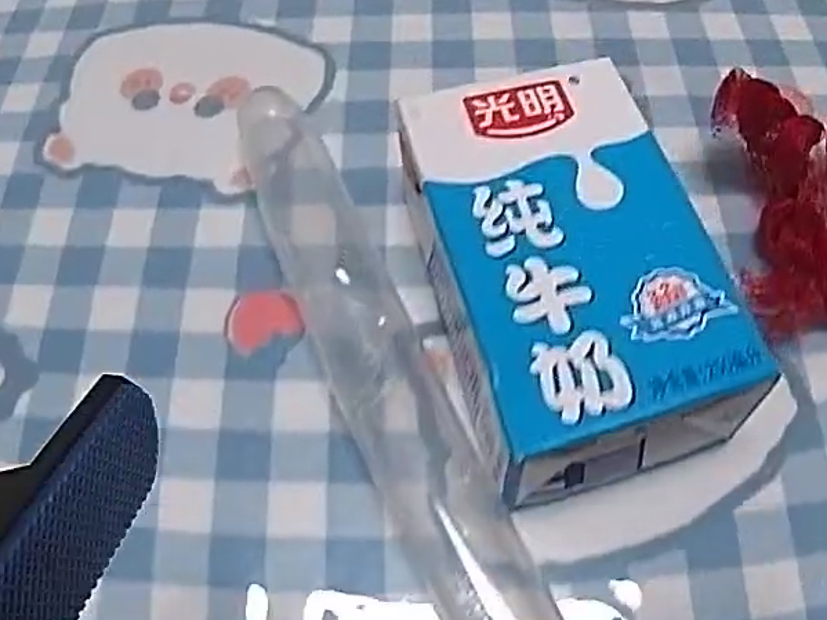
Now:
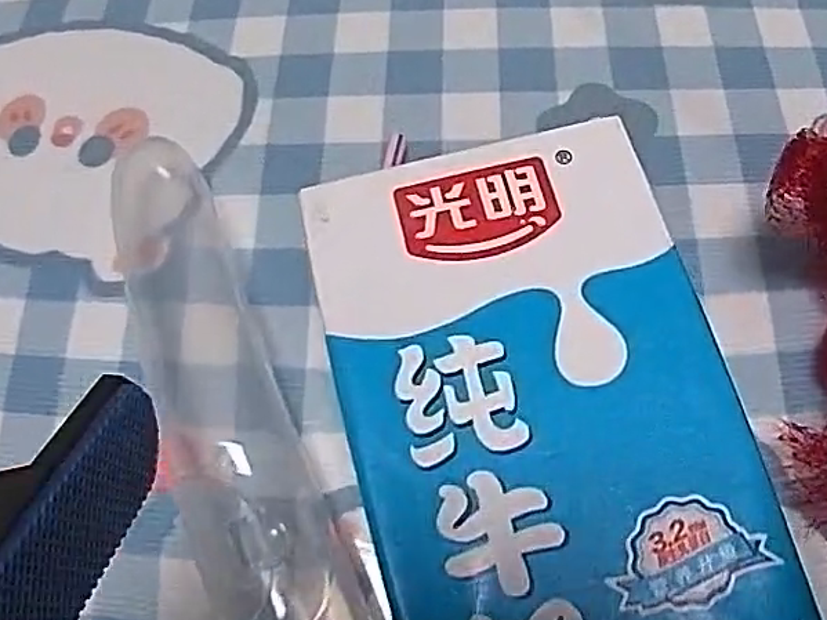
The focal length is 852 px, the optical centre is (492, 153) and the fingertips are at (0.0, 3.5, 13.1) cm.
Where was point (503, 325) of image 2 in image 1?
[541, 175]
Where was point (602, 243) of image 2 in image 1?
[603, 129]
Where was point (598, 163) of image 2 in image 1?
[597, 83]
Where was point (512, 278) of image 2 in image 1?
[545, 148]
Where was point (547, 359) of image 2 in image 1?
[572, 194]
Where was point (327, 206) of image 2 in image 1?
[419, 107]
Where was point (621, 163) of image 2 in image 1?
[612, 83]
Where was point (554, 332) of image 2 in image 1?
[575, 179]
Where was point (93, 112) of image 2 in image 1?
[203, 80]
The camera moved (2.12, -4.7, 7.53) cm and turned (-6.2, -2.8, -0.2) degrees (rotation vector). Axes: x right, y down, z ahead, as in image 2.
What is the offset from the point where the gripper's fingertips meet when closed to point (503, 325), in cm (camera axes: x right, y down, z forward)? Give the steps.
Same point in image 1: (541, 175)
Lens distortion: small
Corrected for the turn = (541, 175) rotated by (6.2, 2.8, 0.2) degrees = (583, 83)
Disparity in y = 83 - 325 = -242 px
Pixels from centre = 83 - 153 = -70 px
Depth = (focal length × move down - pixels from centre × move ahead) / disparity = (852 × (-4.7) - (-70) × 7.53) / (-242) = (-4004.4 - (-527.1)) / (-242) = -3477.3 / (-242) = 14.4 cm
Right of the camera = (x - centre x) × depth / focal length = (503 - 492) × 14.4 / 852 = 0.2 cm
Down from the camera = (y - centre y) × depth / focal length = (325 - 153) × 14.4 / 852 = 2.9 cm
From the fingertips = (right, down, depth) - fingertips = (0.2, 2.9, 14.4) - (0.0, 3.5, 13.1) = (0.2, -0.6, 1.3) cm
Between the fingers? maybe
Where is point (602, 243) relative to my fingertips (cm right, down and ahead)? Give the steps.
Same point in image 1: (603, 129)
Lens distortion: small
Corrected for the turn = (603, 129) rotated by (6.2, 2.8, 0.2) degrees = (647, 36)
Disparity in y = 36 - 243 = -207 px
Pixels from centre = 36 - 153 = -117 px
Depth = (focal length × move down - pixels from centre × move ahead) / disparity = (852 × (-4.7) - (-117) × 7.53) / (-207) = (-4004.4 - (-881.01)) / (-207) = -3123.39 / (-207) = 15.1 cm
Right of the camera = (x - centre x) × depth / focal length = (602 - 492) × 15.1 / 852 = 1.9 cm
Down from the camera = (y - centre y) × depth / focal length = (243 - 153) × 15.1 / 852 = 1.6 cm
From the fingertips = (right, down, depth) - fingertips = (1.9, 1.6, 15.1) - (0.0, 3.5, 13.1) = (1.9, -1.9, 2.0) cm
Between the fingers? no
